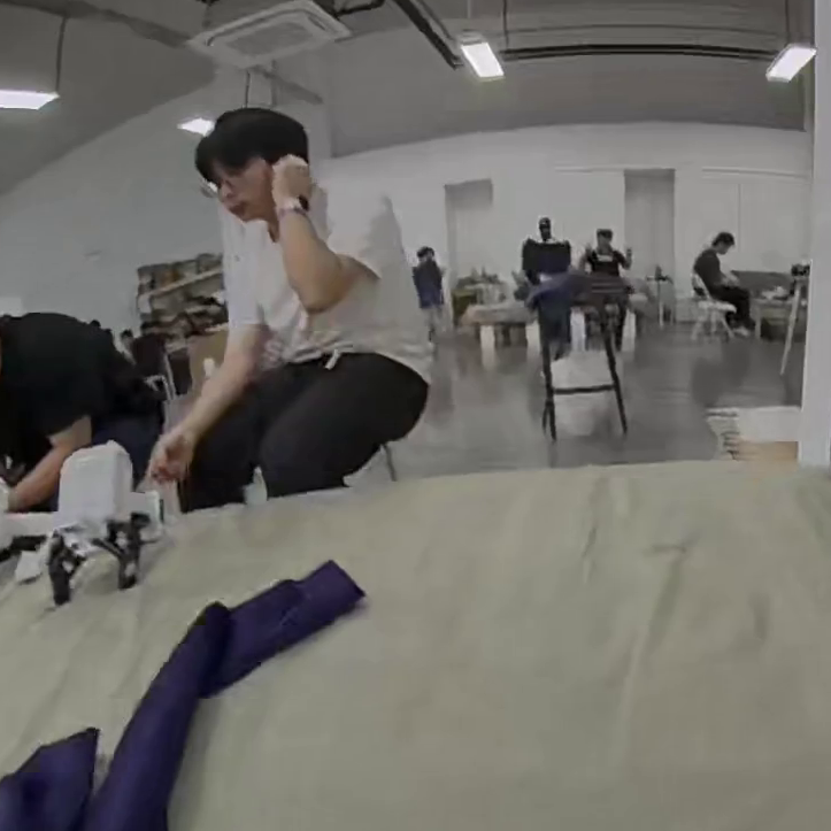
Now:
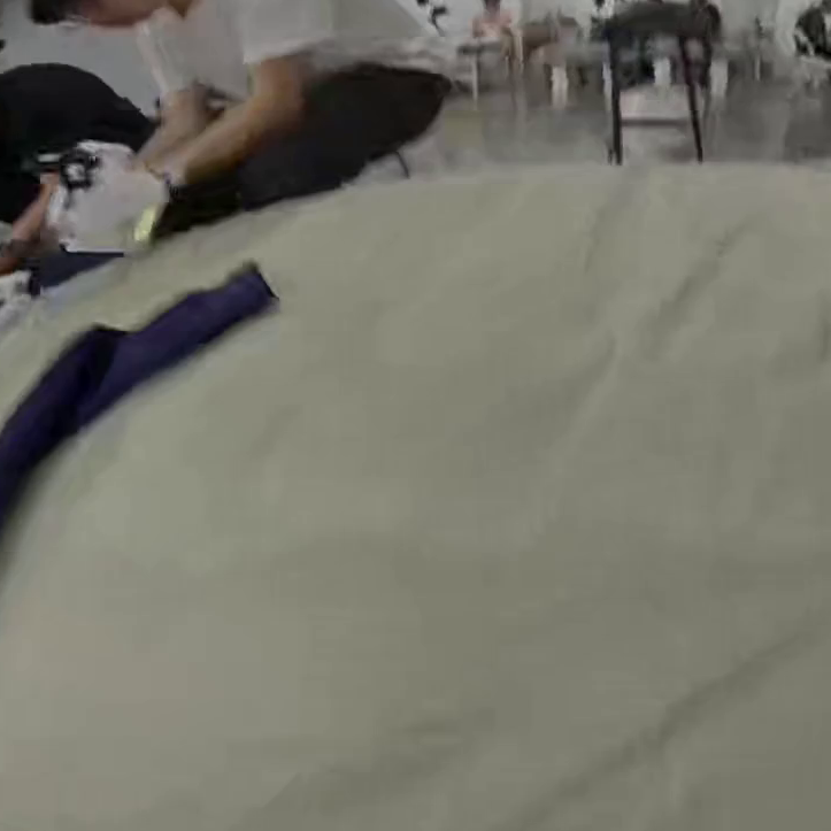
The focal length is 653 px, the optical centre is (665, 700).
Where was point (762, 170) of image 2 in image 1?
[700, 468]
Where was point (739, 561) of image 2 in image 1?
[737, 772]
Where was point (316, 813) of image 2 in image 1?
out of view
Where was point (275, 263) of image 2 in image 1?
[349, 561]
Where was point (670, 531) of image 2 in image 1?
[697, 760]
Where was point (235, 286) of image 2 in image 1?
[321, 579]
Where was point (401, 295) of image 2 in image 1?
[469, 601]
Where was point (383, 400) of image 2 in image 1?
[492, 686]
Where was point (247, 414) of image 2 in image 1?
[388, 690]
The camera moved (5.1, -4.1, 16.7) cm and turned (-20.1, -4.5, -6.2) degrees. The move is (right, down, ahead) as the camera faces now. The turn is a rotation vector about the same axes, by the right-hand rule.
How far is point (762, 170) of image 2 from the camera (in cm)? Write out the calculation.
Match in image 1: (700, 468)
Lens distortion: too large to triangulate
Estimated depth ≈ 52.2 cm
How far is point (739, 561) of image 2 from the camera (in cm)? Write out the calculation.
Match in image 1: (737, 772)
Lens distortion: small
With the camera's turn undone = (737, 772) rotated by (20.1, 4.5, 6.2) degrees = (796, 550)
Disparity in x = 796 − 739 = 57 px
Pixels from centre = 796 − 665 = 131 px
Depth = (focal length × move right − pixels from centre × move ahead) / disparity = (653 × 5.1 − 131 × 16.7) / 57 = (3330.3 − 2187.7) / 57 = 1142.6 / 57 = 20.0 cm
